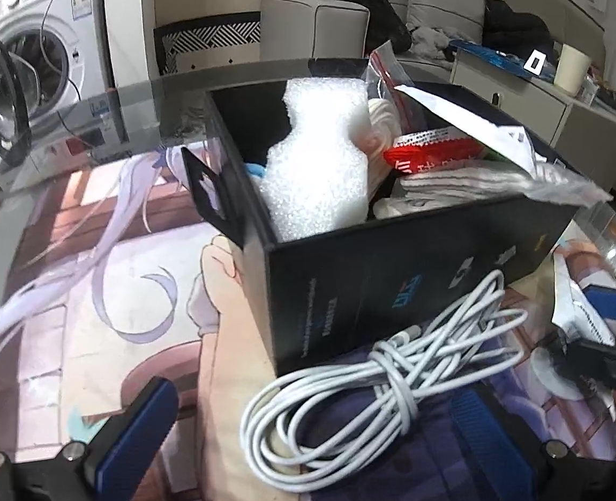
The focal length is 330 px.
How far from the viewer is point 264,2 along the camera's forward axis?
4.033 ft

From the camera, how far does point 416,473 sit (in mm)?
100

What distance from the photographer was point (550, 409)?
115 mm

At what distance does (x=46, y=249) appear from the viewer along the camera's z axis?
0.169 meters

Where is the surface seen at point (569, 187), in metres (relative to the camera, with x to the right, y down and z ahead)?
(0.113, -0.031, 0.108)

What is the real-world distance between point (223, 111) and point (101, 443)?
0.504 feet

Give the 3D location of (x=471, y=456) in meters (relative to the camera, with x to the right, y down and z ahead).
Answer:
(0.068, 0.083, 0.104)

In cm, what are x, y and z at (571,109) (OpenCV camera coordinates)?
(61.0, -35.4, 53.6)

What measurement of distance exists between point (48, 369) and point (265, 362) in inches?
4.39

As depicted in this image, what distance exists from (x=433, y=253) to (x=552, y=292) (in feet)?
0.442

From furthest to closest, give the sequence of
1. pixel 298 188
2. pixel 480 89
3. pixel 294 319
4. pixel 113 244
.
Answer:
1. pixel 480 89
2. pixel 113 244
3. pixel 298 188
4. pixel 294 319

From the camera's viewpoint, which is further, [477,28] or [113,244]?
[477,28]

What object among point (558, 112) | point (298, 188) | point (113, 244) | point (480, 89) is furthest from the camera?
point (480, 89)

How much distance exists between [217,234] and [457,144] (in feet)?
0.458

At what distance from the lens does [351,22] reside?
0.840 metres

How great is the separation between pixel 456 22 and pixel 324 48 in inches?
31.39

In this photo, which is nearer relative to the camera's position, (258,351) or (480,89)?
(258,351)

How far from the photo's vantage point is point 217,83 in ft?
1.301

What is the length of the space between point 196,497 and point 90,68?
1.234 meters

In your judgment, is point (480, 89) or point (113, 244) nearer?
point (113, 244)

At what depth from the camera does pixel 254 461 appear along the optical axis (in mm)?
96

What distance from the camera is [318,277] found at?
0.088 metres

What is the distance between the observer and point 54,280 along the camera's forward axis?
15.3 centimetres
